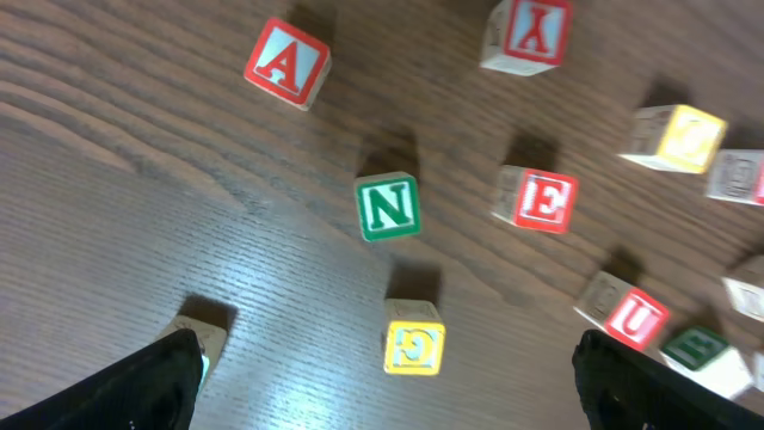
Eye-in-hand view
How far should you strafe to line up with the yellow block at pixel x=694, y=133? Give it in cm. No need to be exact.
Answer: 16 cm to the right.
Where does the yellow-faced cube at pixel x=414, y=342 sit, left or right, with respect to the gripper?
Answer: Right.
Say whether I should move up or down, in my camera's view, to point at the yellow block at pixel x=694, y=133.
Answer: Up.
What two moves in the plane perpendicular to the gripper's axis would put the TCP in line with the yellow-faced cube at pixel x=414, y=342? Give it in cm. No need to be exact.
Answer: 2 cm to the right, then 8 cm down.
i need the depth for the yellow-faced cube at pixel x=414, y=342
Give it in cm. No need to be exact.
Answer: 21 cm.
